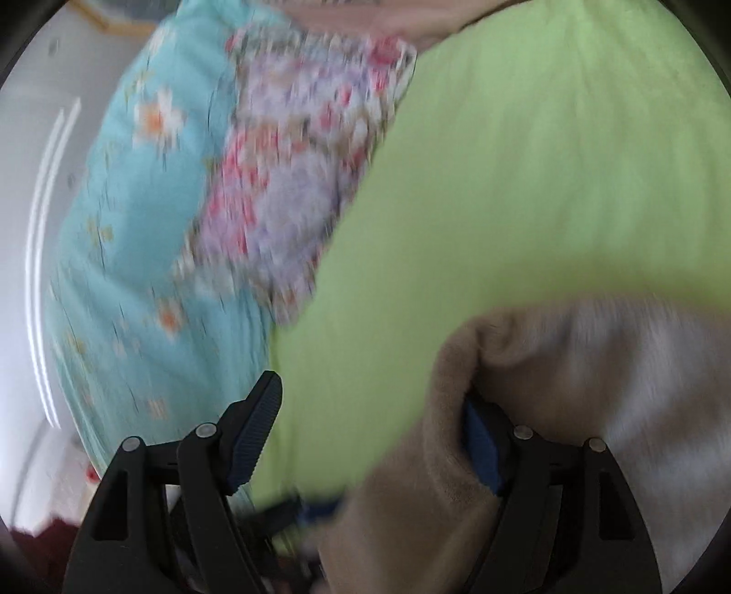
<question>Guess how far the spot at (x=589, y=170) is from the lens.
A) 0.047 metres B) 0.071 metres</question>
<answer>B) 0.071 metres</answer>
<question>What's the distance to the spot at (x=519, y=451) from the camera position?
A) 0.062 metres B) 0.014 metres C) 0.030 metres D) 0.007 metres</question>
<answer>A) 0.062 metres</answer>
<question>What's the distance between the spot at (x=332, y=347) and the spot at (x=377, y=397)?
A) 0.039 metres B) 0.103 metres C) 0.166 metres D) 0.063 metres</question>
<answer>B) 0.103 metres</answer>
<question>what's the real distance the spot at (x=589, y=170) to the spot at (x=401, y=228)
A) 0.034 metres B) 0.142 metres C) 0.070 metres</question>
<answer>B) 0.142 metres</answer>
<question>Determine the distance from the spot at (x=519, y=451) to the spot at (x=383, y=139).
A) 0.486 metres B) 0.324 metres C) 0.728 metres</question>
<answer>B) 0.324 metres</answer>
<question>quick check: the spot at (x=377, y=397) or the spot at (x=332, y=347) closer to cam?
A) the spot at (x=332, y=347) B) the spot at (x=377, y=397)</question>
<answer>B) the spot at (x=377, y=397)</answer>
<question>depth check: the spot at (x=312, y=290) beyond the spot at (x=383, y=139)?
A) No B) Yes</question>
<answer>B) Yes</answer>
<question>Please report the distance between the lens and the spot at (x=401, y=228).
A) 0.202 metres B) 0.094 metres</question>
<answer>A) 0.202 metres</answer>
